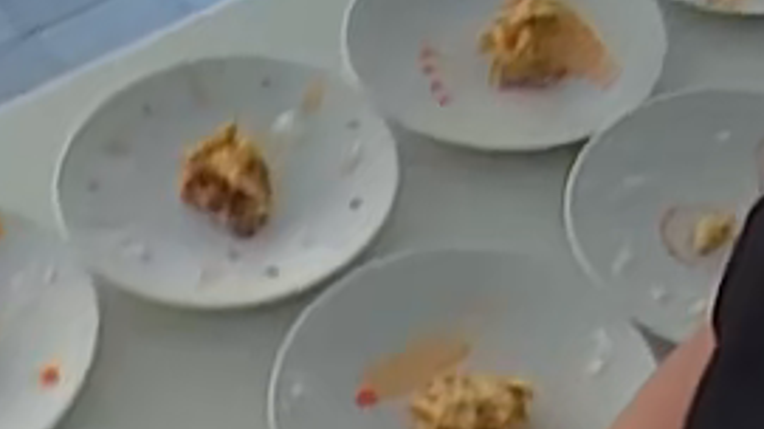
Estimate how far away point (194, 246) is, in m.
0.949
